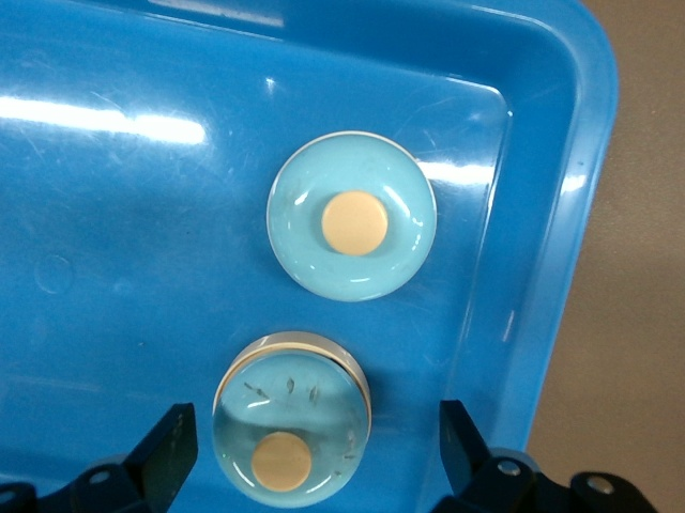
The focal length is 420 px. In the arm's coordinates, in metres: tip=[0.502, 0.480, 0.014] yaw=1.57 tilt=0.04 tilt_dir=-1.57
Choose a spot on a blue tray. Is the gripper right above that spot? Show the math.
Blue tray: pixel (155, 114)
Going straight down, the gripper lands at: (317, 408)
Gap right in the picture ~ -0.063 m
Gap up in the picture ~ 0.117 m
Picture right, in the arm's axes = (cos(yaw), sin(yaw)) = (cos(1.57), sin(1.57)) = (0.001, 1.000)
Picture up, in the arm's axes = (-sin(yaw), cos(yaw)) = (-1.000, 0.001)
Move = gap right * picture right + gap up * picture up = -0.063 * (0.001, 1.000) + 0.117 * (-1.000, 0.001) = (-0.117, -0.063) m
Target = tip + move = (0.502, 0.480) + (-0.117, -0.063) = (0.385, 0.417) m
Length of the move = sqrt((-0.117)**2 + (-0.063)**2) = 0.133 m
Lined up (within 0.02 m)? 0.133 >= 0.02, so no
